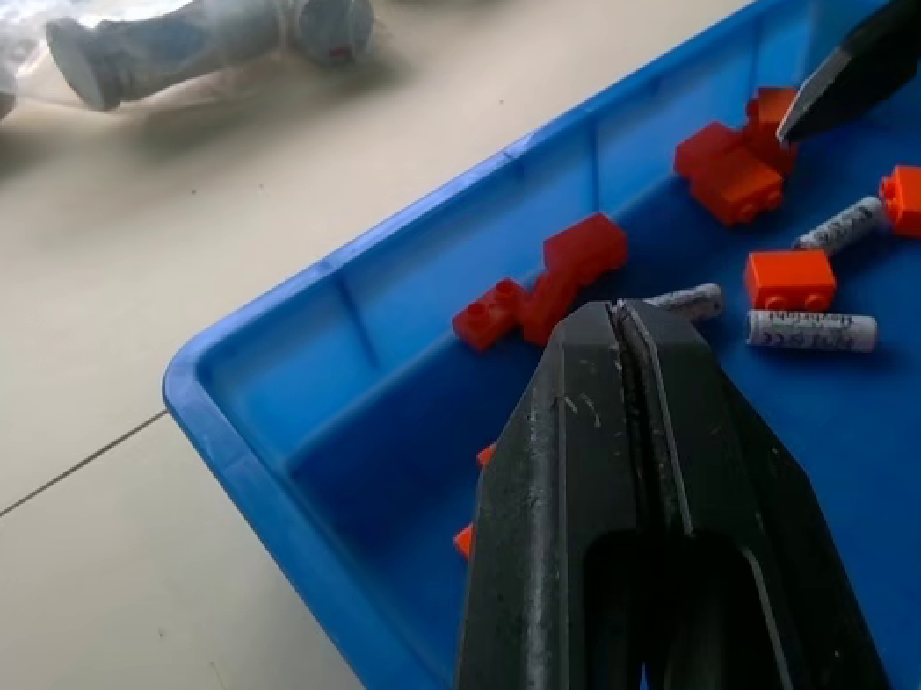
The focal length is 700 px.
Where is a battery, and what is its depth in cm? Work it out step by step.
Position in the image: (772, 329)
Edges: (747, 327), (877, 334)
Apparent size = √((877 - 747)² + (334 - 327)²) = 130 px
True size ≈ 4.4 cm
Distance = focal length × true size / apparent size = 700 × 4.4 / 130 = 23.7 cm
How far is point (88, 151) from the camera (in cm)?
34.9
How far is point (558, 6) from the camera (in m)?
0.439
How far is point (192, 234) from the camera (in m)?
0.307
